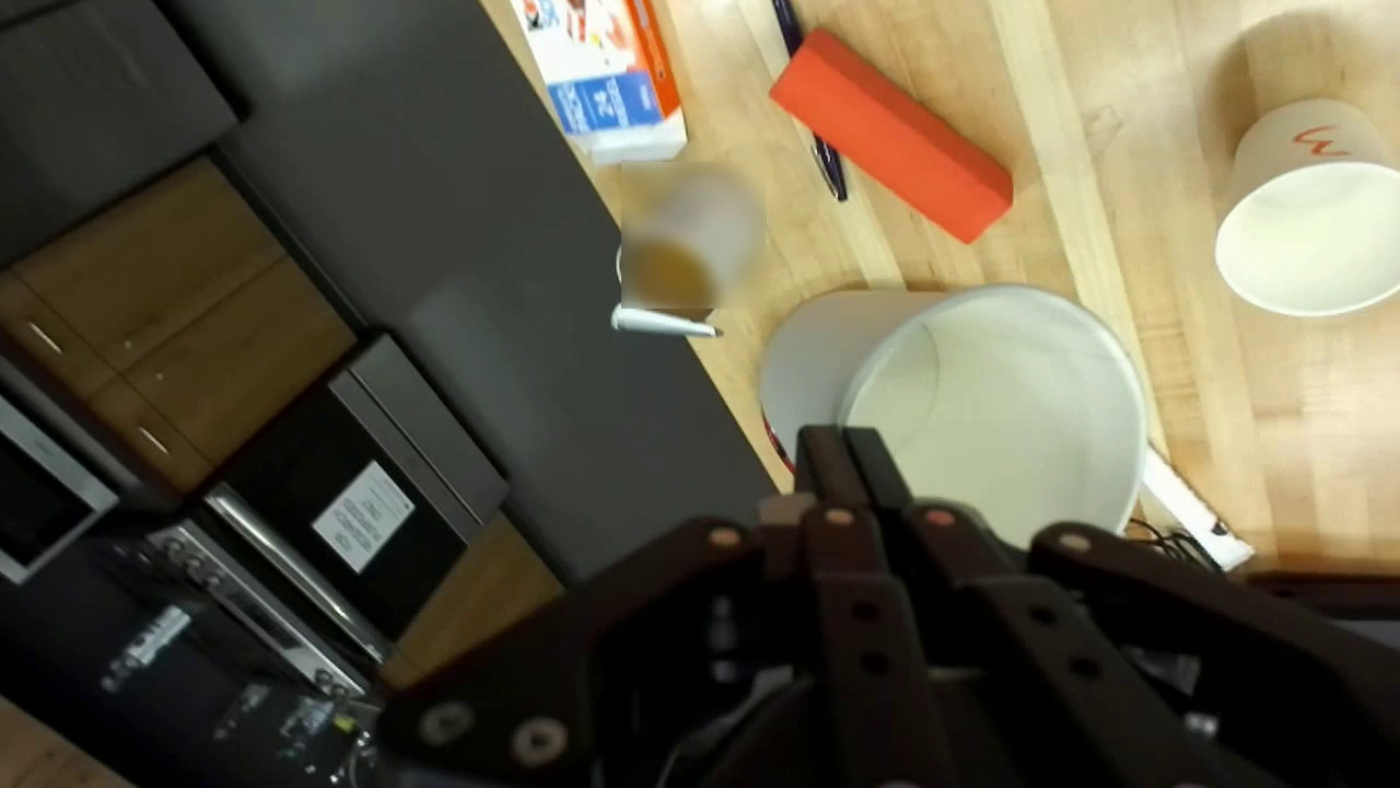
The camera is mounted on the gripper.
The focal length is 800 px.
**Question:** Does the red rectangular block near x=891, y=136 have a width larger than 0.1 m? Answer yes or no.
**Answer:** no

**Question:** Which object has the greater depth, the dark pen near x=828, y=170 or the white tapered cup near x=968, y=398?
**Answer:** dark pen

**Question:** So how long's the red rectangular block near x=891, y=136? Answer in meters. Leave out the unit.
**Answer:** 0.147

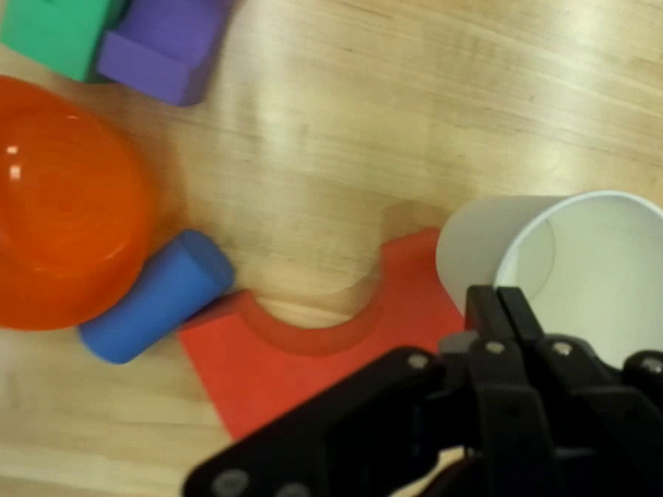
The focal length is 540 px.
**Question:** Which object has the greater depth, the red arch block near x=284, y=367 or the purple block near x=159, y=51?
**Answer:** red arch block

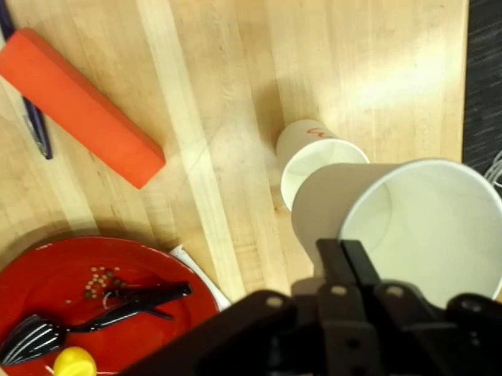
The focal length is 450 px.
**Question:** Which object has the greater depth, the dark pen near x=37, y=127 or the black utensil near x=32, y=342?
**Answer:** black utensil

